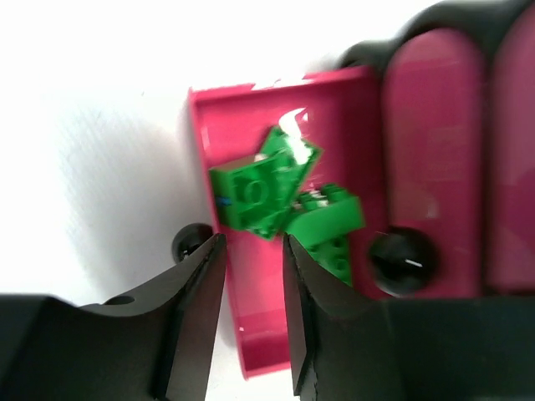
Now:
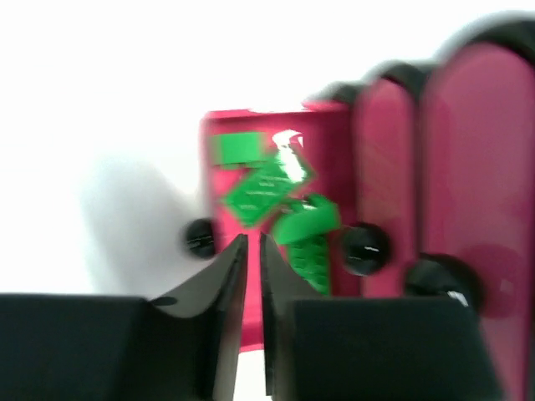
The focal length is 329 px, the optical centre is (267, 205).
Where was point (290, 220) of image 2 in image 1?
[303, 218]
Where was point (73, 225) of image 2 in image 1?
[42, 240]
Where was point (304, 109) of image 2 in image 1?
[313, 79]
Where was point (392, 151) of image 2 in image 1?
[441, 128]
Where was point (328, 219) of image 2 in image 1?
[349, 217]
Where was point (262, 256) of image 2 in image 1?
on the gripper
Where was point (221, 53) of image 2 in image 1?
[204, 16]
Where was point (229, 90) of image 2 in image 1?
[218, 62]
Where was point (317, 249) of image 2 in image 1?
[335, 251]
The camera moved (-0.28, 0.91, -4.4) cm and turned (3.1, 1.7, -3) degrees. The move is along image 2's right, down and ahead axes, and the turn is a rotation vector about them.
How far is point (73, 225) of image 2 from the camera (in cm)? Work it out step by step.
In image 1: (42, 240)
Lens distortion: small
Without the rotation = (42, 240) rotated by (-3.1, -1.7, 3) degrees = (24, 247)
Parallax in x = 24 − 73 = -49 px
Pixels from centre = 24 − 267 = -243 px
Depth = (focal length × move right − pixels from centre × move ahead) / parallax = (329 × (-0.28) − (-243) × (-4.4)) / (-49) = (-92.12 − 1069.2) / (-49) = -1161.32 / (-49) = 23.7 cm
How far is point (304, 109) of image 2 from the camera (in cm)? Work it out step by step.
In image 1: (313, 79)
Lens distortion: small
Without the rotation = (313, 79) rotated by (-3.1, -1.7, 3) degrees = (308, 102)
Parallax in y = 102 − 109 = -7 px, too small to triangulate
Depth ≈ 22.0 cm
